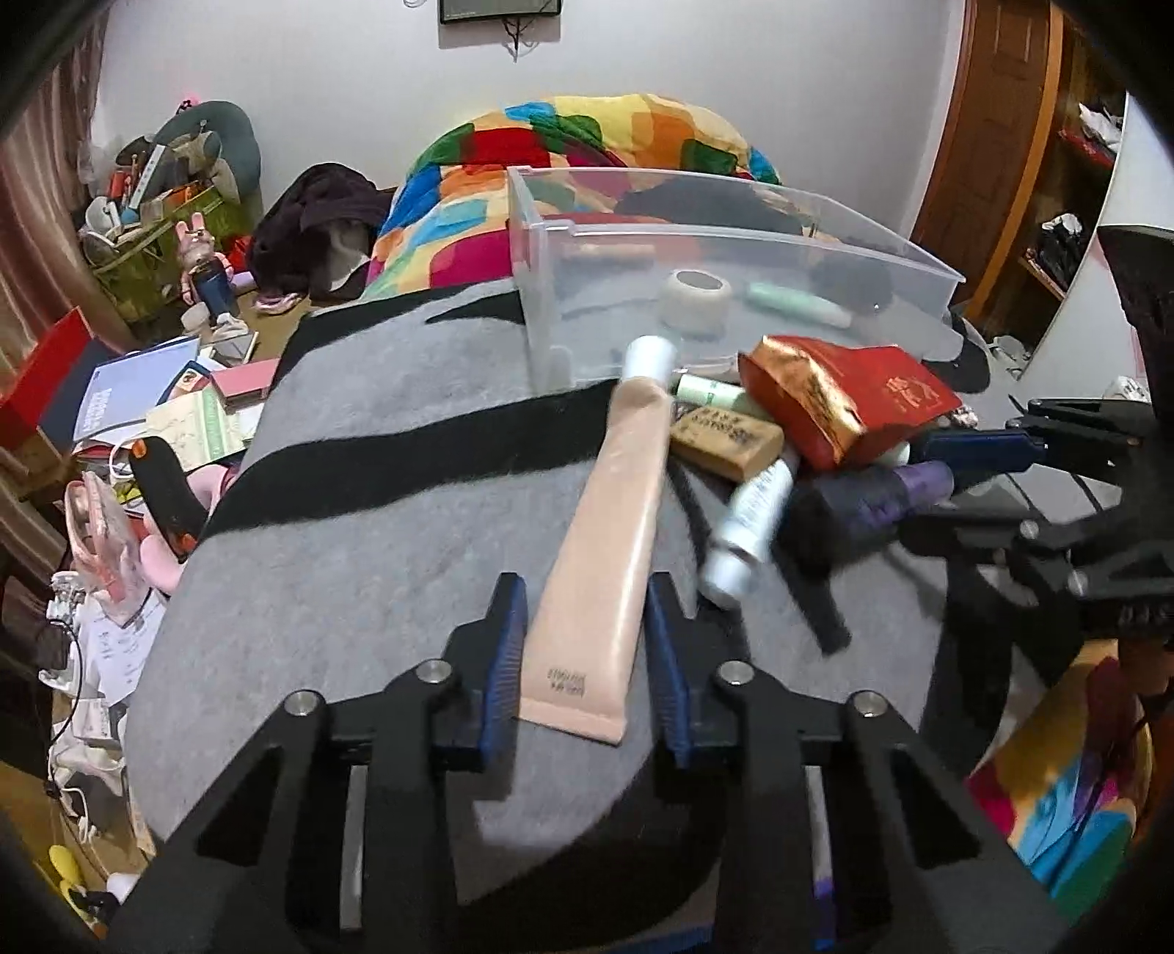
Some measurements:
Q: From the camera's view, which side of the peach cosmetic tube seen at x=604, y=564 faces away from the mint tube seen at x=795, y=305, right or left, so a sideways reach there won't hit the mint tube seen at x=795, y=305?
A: left
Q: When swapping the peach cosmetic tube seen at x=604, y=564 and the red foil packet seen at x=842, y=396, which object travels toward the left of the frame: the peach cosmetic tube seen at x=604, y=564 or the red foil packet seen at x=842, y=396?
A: the red foil packet
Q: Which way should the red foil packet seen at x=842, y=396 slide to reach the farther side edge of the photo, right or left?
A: left
